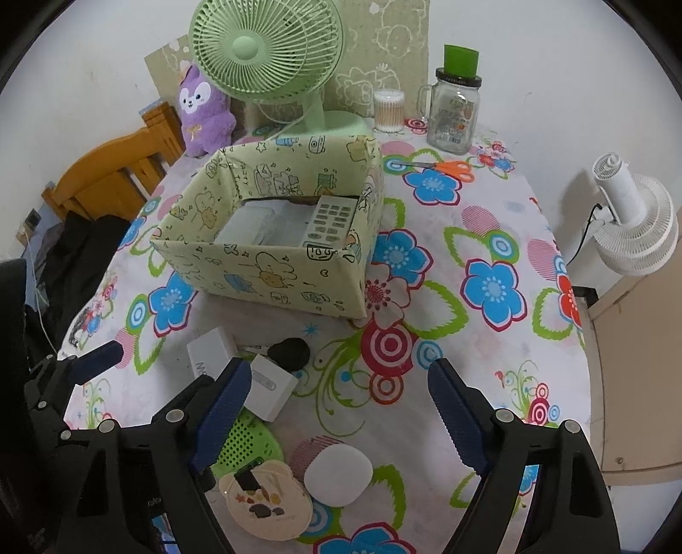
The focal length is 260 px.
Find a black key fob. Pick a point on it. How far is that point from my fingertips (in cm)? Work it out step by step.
Where the fingertips would meet: pixel (341, 363), depth ≈ 12.9 cm
Black key fob: pixel (292, 351), depth ≈ 23.2 cm
Ahead = object depth - fingertip depth = 23.2 - 12.9 = 10.3 cm
Right of the fingertips ≈ -4.3 cm
Down from the fingertips ≈ 1.8 cm
Straight-line distance = √(ahead² + right² + down²) = √(10.3² + (-4.3)² + 1.8²) = 11.3 cm
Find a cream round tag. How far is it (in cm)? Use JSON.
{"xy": [267, 502], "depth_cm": 15.5}
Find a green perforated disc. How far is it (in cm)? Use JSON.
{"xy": [247, 443], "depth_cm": 18.7}
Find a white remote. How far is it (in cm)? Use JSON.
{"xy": [330, 224], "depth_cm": 26.6}
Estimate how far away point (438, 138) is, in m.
0.350
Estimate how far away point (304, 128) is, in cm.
39.8
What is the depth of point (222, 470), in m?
0.176
